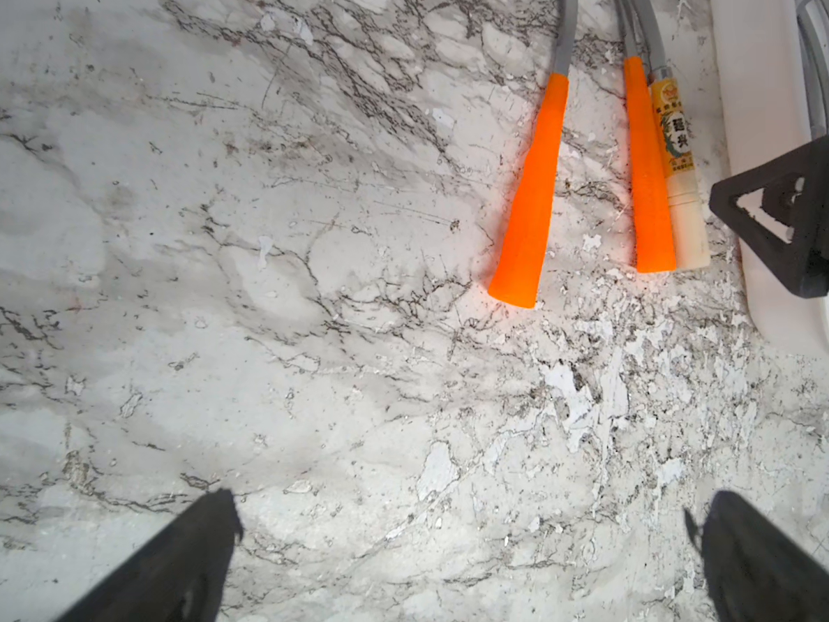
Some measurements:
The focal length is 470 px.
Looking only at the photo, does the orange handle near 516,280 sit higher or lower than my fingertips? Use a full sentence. The orange handle near 516,280 is higher in the photo.
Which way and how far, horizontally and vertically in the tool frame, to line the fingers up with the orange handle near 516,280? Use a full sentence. It's 1.3 inches right and 2.1 inches down in the gripper's frame.
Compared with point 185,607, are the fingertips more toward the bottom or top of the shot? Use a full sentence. The fingertips are closer to the top edge than point 185,607.
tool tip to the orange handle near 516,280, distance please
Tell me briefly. About 7.4 inches from the orange handle near 516,280.
